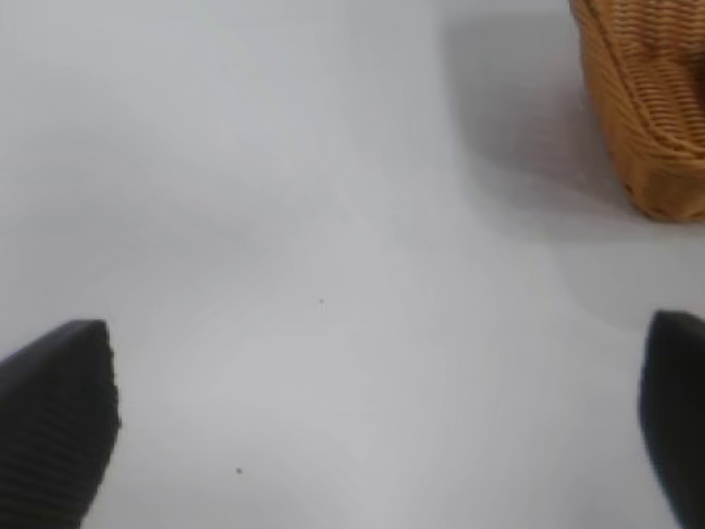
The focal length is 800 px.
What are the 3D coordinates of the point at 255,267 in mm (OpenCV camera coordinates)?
(-53, 1, 440)

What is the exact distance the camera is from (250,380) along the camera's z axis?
40.0 centimetres

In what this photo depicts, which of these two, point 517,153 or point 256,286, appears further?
point 517,153

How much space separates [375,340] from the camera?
41.3 centimetres

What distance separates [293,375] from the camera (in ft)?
1.316

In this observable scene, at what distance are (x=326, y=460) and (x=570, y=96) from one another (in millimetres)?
295

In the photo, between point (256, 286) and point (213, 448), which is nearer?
point (213, 448)

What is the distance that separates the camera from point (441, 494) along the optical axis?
0.367 meters

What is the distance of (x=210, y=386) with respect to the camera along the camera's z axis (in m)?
0.398

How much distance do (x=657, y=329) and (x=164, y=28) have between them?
505mm

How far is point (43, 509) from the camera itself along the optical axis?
0.350 ft

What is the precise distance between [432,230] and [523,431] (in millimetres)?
127

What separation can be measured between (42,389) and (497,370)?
32.1 cm

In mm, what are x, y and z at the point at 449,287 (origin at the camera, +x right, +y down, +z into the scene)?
(53, 12, 433)

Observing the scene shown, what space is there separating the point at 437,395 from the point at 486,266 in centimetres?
8.5

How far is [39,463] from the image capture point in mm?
105

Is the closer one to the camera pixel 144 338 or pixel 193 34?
pixel 144 338

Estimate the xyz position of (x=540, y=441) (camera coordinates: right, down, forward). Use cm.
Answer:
(8.9, 8.3, 38.1)

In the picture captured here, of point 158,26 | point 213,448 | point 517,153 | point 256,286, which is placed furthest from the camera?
point 158,26

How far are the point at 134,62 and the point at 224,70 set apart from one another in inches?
2.38

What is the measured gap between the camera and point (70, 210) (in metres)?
0.463

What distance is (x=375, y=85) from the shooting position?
527mm

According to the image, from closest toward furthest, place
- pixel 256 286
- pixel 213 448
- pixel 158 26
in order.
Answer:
1. pixel 213 448
2. pixel 256 286
3. pixel 158 26
